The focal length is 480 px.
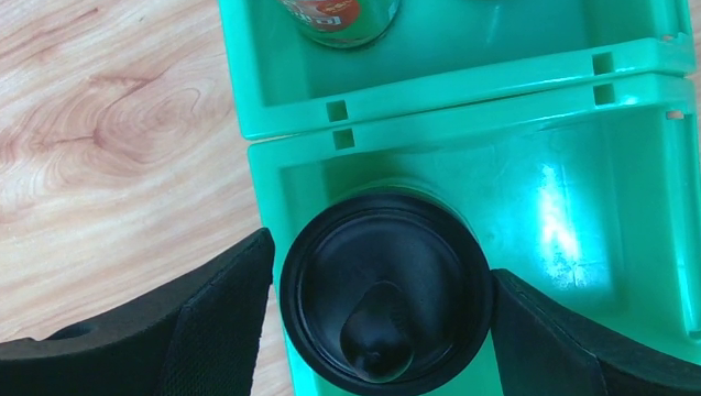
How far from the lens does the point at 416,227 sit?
128mm

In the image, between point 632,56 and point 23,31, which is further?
point 23,31

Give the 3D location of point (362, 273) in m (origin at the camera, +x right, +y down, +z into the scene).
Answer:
(0.003, 0.020, 0.128)

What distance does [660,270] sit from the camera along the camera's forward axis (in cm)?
19.6

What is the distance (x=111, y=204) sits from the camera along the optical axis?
26.3 centimetres

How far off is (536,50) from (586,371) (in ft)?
0.610

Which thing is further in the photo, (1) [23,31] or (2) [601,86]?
(1) [23,31]

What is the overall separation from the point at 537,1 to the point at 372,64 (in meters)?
0.085

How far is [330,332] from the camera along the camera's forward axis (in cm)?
13.0

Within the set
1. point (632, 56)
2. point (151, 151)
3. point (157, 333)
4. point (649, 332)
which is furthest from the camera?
point (151, 151)

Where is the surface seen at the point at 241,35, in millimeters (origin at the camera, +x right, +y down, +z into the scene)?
(-37, -55, 166)

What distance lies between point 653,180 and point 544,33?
3.39 inches

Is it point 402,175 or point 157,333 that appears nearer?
point 157,333

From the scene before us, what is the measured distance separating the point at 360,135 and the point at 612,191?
140 millimetres

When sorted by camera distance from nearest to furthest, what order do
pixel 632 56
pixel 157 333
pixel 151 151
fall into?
1. pixel 157 333
2. pixel 632 56
3. pixel 151 151

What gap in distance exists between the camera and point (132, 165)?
26.0 centimetres

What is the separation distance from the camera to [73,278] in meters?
0.270

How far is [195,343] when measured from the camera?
88 millimetres

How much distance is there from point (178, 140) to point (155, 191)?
0.101ft

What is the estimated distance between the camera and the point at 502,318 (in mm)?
129

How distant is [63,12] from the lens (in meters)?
0.257

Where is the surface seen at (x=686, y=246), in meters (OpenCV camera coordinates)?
(0.139, 0.020, 0.186)

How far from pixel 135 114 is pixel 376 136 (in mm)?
154
